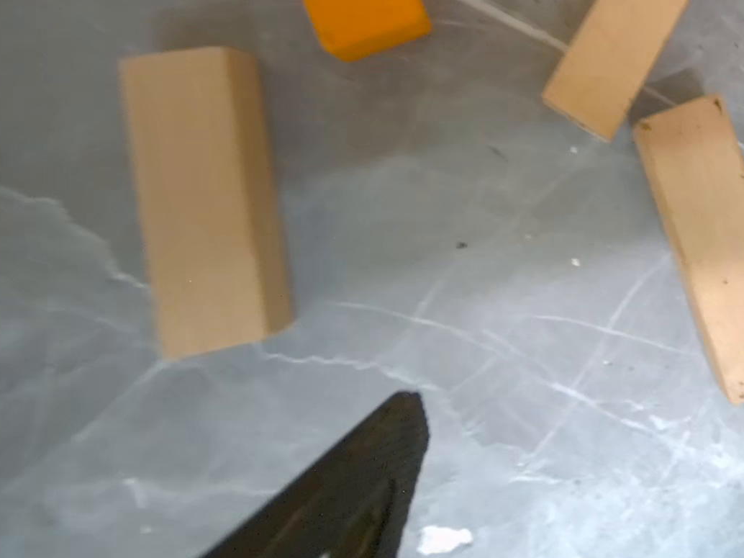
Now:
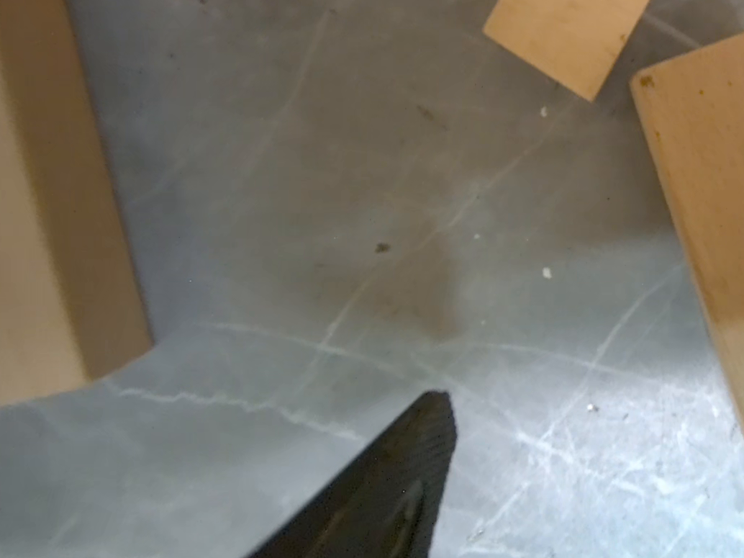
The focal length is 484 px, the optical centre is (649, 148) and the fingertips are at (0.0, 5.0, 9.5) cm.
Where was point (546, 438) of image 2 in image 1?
[574, 387]
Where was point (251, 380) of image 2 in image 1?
[363, 345]
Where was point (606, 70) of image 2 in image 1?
[619, 120]
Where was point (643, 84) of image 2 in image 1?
[643, 128]
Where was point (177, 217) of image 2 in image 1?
[320, 224]
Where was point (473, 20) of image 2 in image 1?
[531, 89]
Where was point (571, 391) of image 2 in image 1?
[592, 350]
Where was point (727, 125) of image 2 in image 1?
[696, 154]
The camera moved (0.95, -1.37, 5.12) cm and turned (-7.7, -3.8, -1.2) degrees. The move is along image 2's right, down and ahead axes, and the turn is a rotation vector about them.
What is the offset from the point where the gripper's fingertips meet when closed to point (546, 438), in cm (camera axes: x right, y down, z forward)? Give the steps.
Same point in image 1: (574, 387)
Lens distortion: small
With the camera's turn undone = (574, 387) rotated by (7.7, 3.8, 1.2) degrees = (606, 308)
Parallax in y = 308 − 438 = -130 px
Pixels from centre = 308 − 148 = 160 px
Depth = (focal length × move down − pixels from centre × move ahead) / parallax = (484 × (-1.37) − 160 × 5.12) / (-130) = (-663.08 − 819.2) / (-130) = -1482.28 / (-130) = 11.4 cm
Right of the camera ≈ -2.4 cm
Down from the camera ≈ 6.4 cm
From the fingertips = (right, down, depth) − fingertips = (-2.4, 6.4, 11.4) − (0.0, 5.0, 9.5) = (-2.4, 1.4, 1.9) cm
Between the fingers? no
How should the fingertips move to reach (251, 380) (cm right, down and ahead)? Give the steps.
Same point in image 1: (363, 345)
Lens distortion: small
With the camera's turn undone = (363, 345) rotated by (7.7, 3.8, 1.2) degrees = (412, 262)
Parallax in x = 412 − 251 = 161 px
Pixels from centre = 412 − 649 = -237 px
Depth = (focal length × move right − pixels from centre × move ahead) / parallax = (484 × 0.95 − (-237) × 5.12) / 161 = (459.8 − (-1213.44)) / 161 = 1673.24 / 161 = 10.4 cm
Right of the camera ≈ -8.6 cm
Down from the camera ≈ 4.7 cm
From the fingertips = (right, down, depth) − fingertips = (-8.6, 4.7, 10.4) − (0.0, 5.0, 9.5) = (-8.6, -0.3, 0.9) cm
Between the fingers? no
